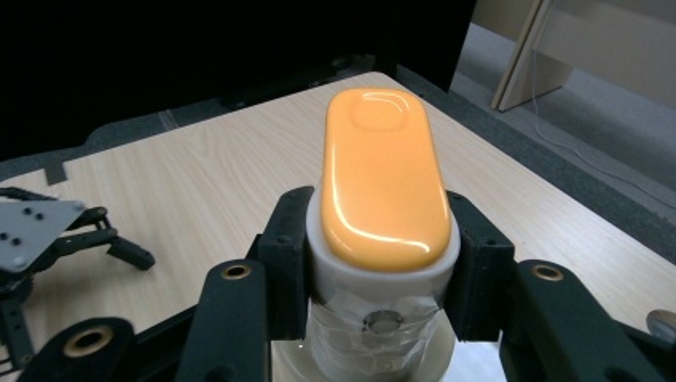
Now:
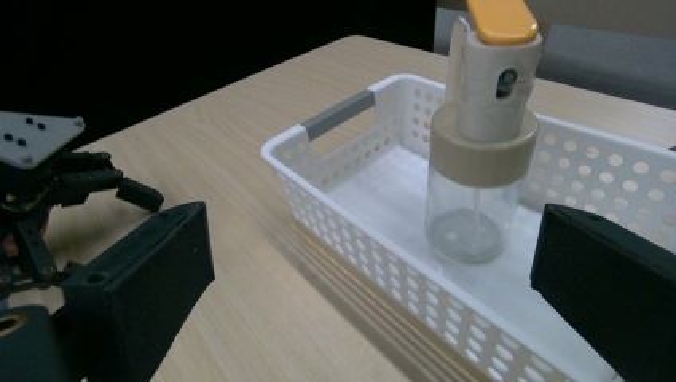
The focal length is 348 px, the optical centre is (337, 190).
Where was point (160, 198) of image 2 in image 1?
[151, 261]
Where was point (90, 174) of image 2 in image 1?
[83, 236]
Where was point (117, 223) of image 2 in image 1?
[104, 274]
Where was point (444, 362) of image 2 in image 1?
out of view
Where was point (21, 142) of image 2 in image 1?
[16, 241]
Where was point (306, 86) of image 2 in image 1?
[318, 133]
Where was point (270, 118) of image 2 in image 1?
[275, 168]
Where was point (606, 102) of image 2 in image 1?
[606, 232]
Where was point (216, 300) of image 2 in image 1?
out of view
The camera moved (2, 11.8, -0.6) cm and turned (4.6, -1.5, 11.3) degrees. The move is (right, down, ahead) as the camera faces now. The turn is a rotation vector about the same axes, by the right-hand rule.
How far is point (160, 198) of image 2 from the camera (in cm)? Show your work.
In image 1: (151, 261)
Lens distortion: small
Corrected for the turn = (151, 261) rotated by (-4.6, 1.5, -11.3) degrees = (179, 324)
Disparity in y = 324 − 198 = 126 px
Pixels from centre = 324 − 190 = 134 px
Depth = (focal length × move down − pixels from centre × move ahead) ÷ disparity = (348 × 11.8 − 134 × (-0.6)) ÷ 126 = (4106.4 − (-80.4)) ÷ 126 = 4186.8 ÷ 126 = 33.2 cm
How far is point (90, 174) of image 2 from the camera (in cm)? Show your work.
In image 1: (83, 236)
Lens distortion: small
Corrected for the turn = (83, 236) rotated by (-4.6, 1.5, -11.3) degrees = (108, 312)
Disparity in y = 312 − 174 = 138 px
Pixels from centre = 312 − 190 = 122 px
Depth = (focal length × move down − pixels from centre × move ahead) ÷ disparity = (348 × 11.8 − 122 × (-0.6)) ÷ 138 = (4106.4 − (-73.2)) ÷ 138 = 4179.6 ÷ 138 = 30.3 cm
